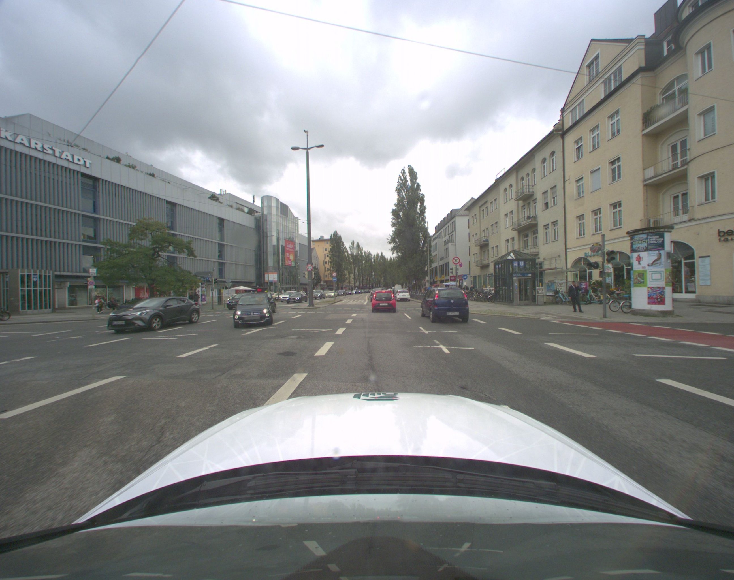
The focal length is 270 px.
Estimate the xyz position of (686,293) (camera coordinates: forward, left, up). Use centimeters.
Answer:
(1775, -2033, -32)

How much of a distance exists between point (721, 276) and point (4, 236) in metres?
61.2

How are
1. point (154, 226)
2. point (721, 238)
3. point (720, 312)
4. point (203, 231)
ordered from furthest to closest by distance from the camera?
point (203, 231), point (154, 226), point (721, 238), point (720, 312)

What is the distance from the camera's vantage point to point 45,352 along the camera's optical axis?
788cm

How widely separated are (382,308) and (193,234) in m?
49.9

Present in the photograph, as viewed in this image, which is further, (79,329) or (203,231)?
(203,231)

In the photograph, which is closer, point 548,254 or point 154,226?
point 154,226

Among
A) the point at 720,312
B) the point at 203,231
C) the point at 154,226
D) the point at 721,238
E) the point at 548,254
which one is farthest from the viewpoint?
the point at 203,231

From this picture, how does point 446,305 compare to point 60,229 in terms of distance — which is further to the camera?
point 60,229

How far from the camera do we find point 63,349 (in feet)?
27.4

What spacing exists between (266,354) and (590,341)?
861cm

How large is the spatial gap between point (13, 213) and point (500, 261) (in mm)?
50770

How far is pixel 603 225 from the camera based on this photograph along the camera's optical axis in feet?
81.9

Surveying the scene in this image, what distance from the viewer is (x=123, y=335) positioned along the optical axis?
35.8ft

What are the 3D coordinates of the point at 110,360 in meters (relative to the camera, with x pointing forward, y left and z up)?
(6.52, 6.20, -1.70)

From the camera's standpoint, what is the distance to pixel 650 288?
12.9 metres

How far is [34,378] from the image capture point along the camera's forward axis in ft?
17.3

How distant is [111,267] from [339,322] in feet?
87.4

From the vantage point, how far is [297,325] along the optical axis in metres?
11.9

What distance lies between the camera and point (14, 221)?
30.2 m

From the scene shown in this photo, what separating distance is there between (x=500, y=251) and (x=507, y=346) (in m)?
42.0

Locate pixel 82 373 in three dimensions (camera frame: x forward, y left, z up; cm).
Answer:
(549, 579, -168)

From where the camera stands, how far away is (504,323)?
11.5 metres
